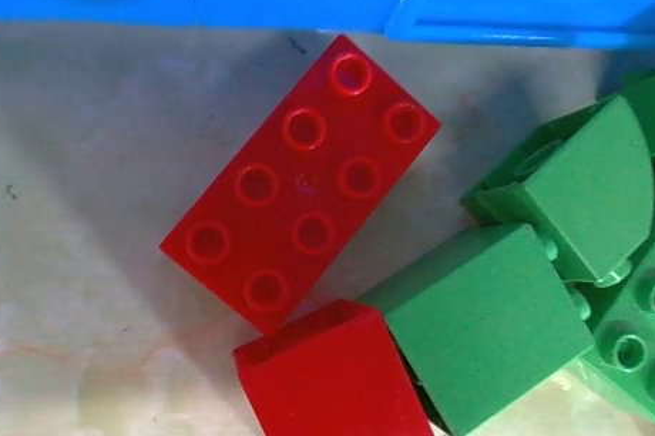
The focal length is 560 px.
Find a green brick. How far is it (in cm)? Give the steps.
Pixel: (486, 322)
Edge pixels: (410, 366), (555, 275)
Apparent size = sqrt((555 - 410)**2 + (366 - 275)**2) = 171 px
True size ~ 3.7 cm
Distance from the camera = focal length * true size / apparent size = 560 * 3.7 / 171 = 12.1 cm
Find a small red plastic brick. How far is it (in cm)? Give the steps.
Pixel: (323, 158)
Edge pixels: (214, 291), (393, 81)
Apparent size = sqrt((393 - 214)**2 + (291 - 81)**2) = 276 px
True size ~ 6.1 cm
Distance from the camera = focal length * true size / apparent size = 560 * 6.1 / 276 = 12.4 cm
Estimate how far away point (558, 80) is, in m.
0.154
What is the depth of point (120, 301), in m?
0.137
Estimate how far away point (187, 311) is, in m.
0.140
